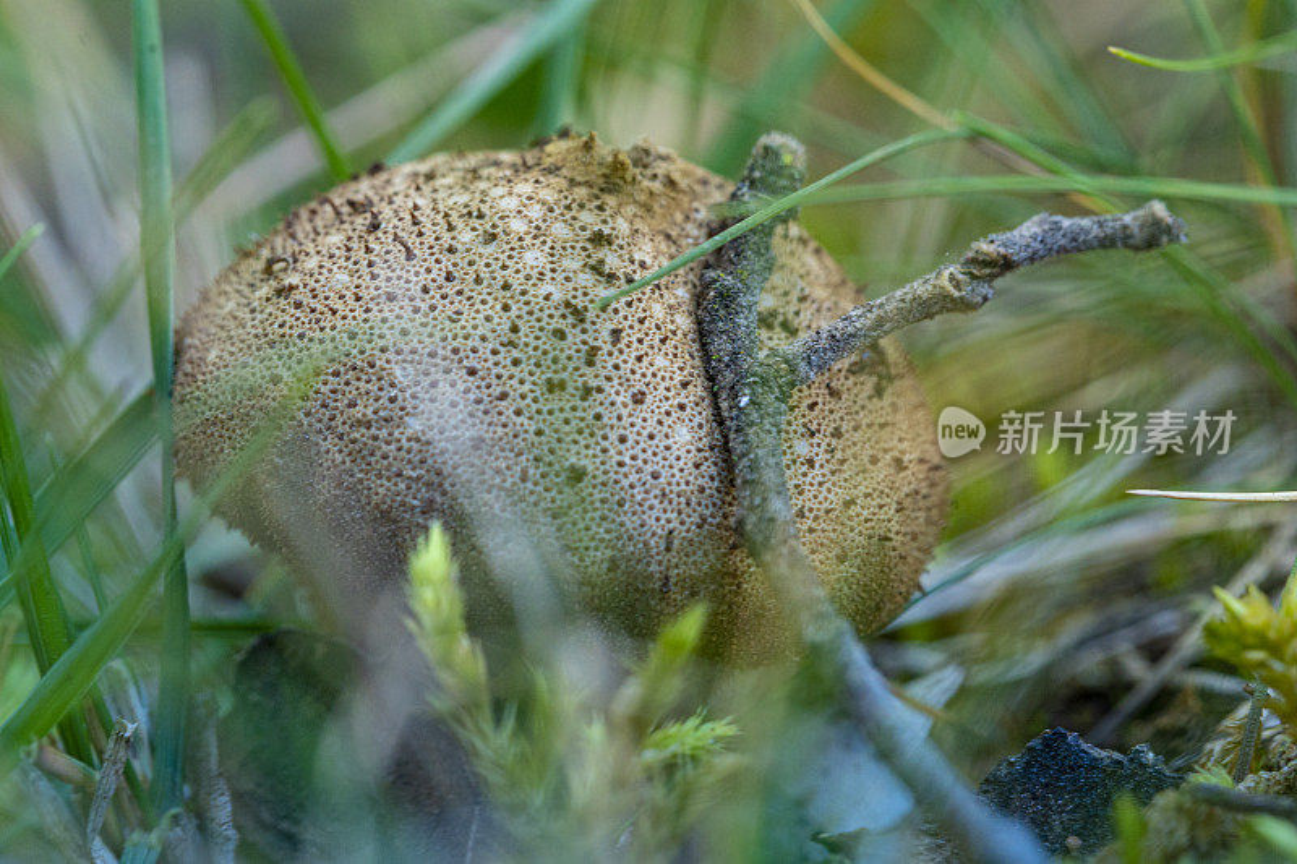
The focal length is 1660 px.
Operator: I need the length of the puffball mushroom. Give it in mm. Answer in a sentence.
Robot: It measures roughly 45 mm.
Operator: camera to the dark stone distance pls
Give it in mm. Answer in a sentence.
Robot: The camera is 94 mm from the dark stone.
